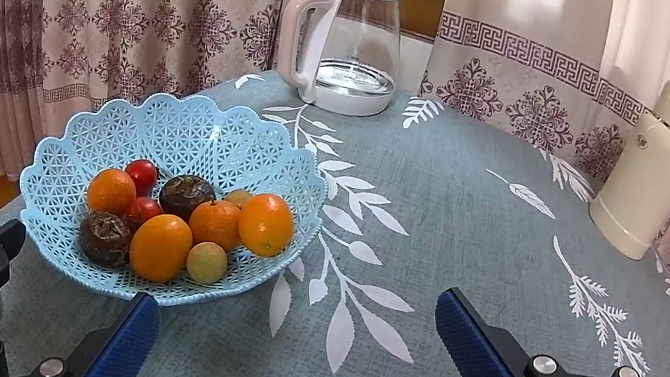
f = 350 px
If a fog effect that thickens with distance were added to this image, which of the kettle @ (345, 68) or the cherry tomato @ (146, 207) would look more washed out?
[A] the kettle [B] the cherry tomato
[A] the kettle
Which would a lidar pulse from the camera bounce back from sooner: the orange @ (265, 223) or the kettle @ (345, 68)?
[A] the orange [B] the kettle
[A] the orange
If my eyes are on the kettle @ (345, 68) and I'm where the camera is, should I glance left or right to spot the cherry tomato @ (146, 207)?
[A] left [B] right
[A] left
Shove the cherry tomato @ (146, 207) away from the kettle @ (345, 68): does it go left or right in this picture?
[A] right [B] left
[B] left
